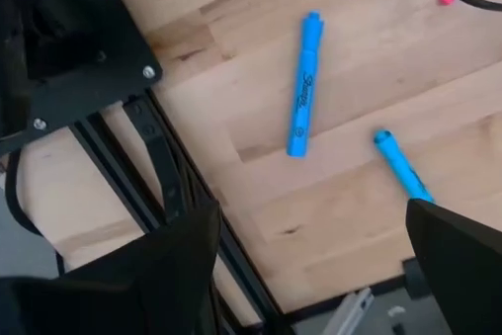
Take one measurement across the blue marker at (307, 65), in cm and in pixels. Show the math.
True size ~ 12.2 cm
Opposite edges: (296, 157), (314, 12)
Size in the image = sqrt((314 - 296)**2 + (157 - 12)**2) = 146 px
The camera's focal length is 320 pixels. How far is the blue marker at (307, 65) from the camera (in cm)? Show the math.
Distance from the camera = focal length * true size / size in the image = 320 * 12.2 / 146 = 26.7 cm
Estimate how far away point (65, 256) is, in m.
0.35
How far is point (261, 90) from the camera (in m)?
0.29
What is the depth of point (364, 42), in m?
0.27
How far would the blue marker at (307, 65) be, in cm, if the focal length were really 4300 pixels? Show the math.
Distance from the camera = focal length * true size / size in the image = 4300 * 12.2 / 146 = 359.3 cm
